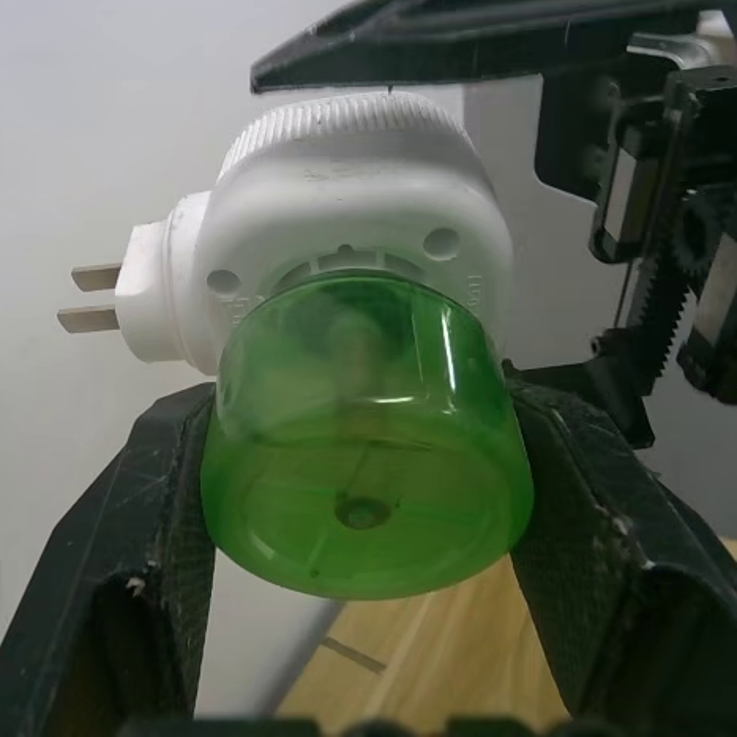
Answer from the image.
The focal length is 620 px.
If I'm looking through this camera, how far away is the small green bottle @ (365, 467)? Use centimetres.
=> 7 centimetres
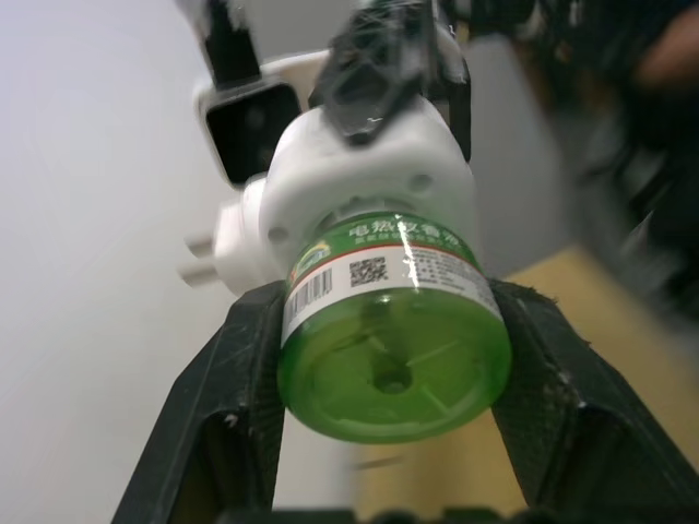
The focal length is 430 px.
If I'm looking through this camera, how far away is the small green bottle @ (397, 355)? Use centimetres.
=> 7 centimetres
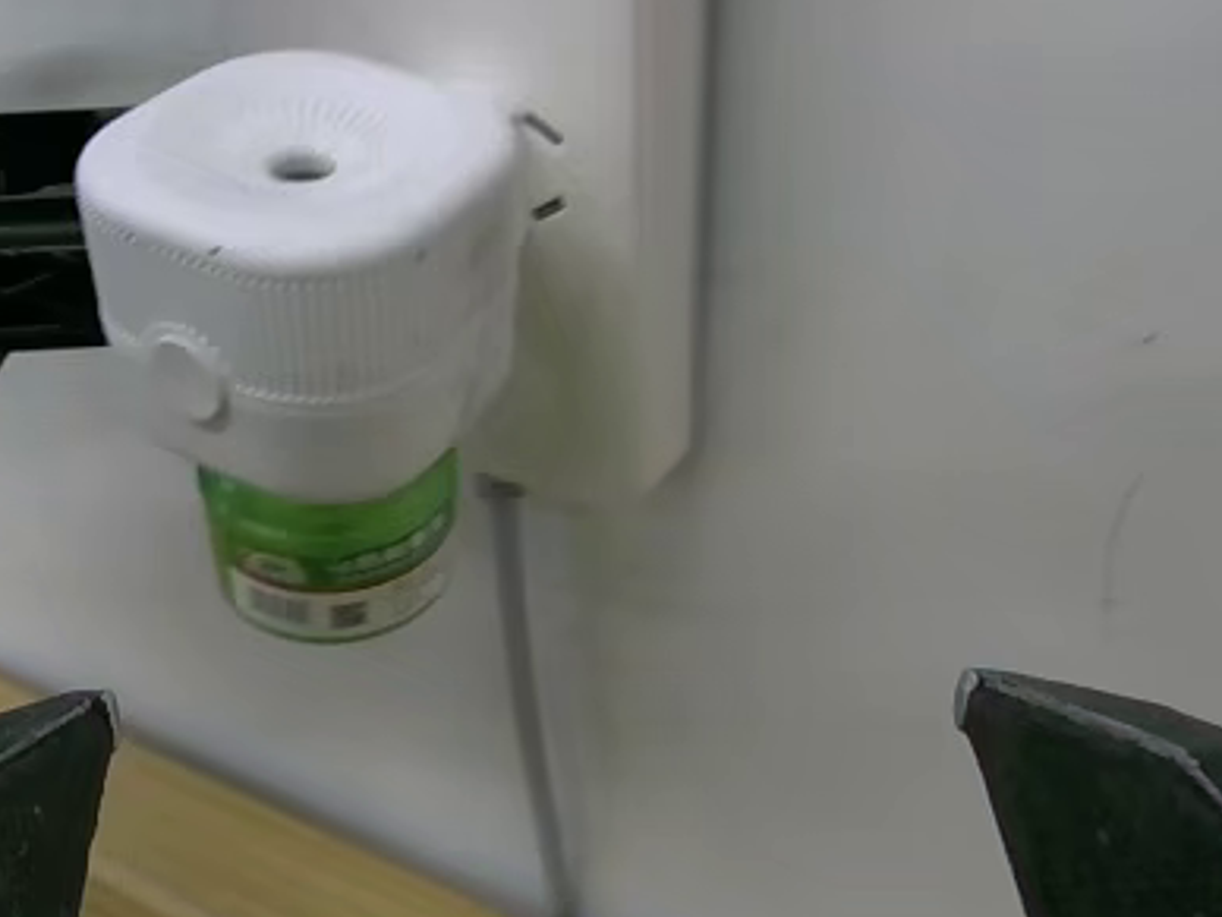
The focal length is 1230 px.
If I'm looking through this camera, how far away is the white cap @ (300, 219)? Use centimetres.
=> 15 centimetres
